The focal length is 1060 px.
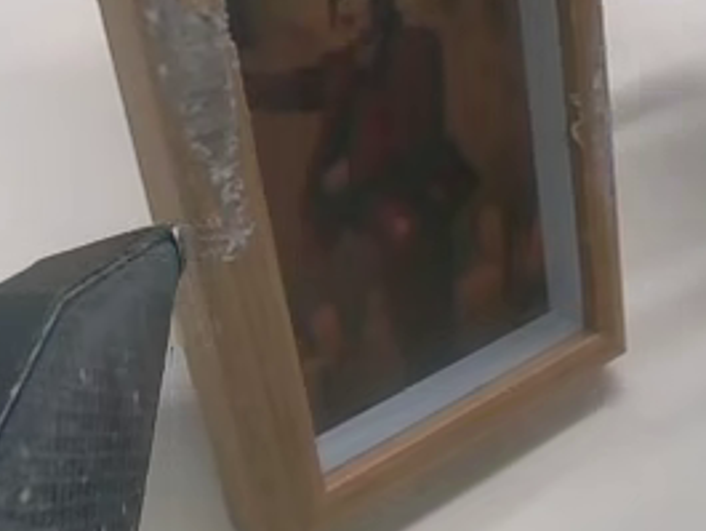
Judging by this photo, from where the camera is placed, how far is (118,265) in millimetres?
87

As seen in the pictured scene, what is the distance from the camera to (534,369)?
24.5cm

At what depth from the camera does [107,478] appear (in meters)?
0.081

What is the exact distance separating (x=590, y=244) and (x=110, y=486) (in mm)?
182

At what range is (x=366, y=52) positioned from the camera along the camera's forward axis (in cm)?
20.4

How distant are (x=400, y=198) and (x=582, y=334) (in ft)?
0.210

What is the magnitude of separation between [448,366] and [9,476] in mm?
182

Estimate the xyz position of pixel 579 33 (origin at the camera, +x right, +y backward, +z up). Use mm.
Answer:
(50, -227, 52)

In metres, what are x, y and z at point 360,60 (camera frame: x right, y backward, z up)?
(0.002, -0.204, 0.040)

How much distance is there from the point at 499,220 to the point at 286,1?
0.250 feet

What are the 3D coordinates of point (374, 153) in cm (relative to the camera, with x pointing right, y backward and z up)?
(0.5, -21.3, 2.3)

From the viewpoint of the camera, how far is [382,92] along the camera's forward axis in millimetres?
209

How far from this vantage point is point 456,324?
0.240 metres

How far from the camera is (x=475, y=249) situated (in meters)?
0.236

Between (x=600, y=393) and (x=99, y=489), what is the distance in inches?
8.43

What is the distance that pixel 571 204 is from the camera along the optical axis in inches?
9.57

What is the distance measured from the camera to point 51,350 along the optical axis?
7.3 centimetres
